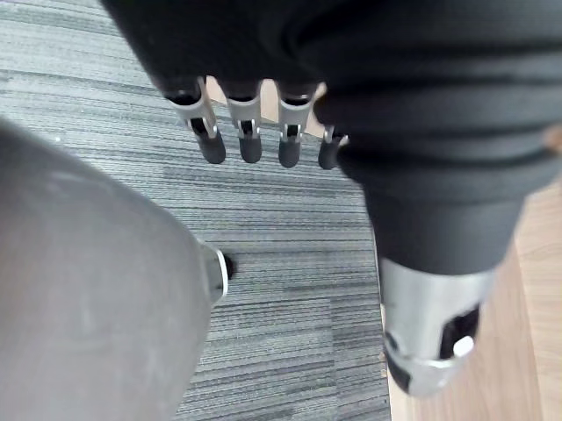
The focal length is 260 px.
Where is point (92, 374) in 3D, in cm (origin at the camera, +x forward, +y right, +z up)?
(7.2, -5.4, -4.3)

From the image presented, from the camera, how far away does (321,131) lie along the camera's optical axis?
498mm

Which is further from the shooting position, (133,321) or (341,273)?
(341,273)

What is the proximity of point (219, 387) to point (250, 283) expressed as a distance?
174mm

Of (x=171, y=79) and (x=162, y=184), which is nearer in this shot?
(x=171, y=79)

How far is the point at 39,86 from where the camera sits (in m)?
0.443

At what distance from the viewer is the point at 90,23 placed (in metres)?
0.486

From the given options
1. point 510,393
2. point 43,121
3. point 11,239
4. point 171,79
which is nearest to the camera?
point 11,239

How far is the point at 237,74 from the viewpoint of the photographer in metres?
0.070

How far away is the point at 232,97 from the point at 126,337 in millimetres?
99

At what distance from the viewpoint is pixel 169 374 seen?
0.331 ft

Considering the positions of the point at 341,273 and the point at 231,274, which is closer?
the point at 231,274

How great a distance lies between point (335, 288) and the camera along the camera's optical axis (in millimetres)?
539

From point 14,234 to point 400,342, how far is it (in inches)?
3.67

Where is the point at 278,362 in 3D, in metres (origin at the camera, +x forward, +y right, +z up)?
(0.478, -0.017, -0.263)

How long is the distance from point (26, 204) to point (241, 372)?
476mm

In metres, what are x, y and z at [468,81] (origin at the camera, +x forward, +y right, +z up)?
(0.038, 0.026, 0.019)

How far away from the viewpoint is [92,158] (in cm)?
44.6

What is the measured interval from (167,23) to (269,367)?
0.518 meters

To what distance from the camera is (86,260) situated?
0.245 feet

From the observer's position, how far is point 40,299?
0.063m

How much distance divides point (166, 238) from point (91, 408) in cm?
6.6

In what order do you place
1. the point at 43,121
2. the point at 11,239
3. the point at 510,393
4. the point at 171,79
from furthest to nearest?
the point at 510,393 → the point at 43,121 → the point at 171,79 → the point at 11,239
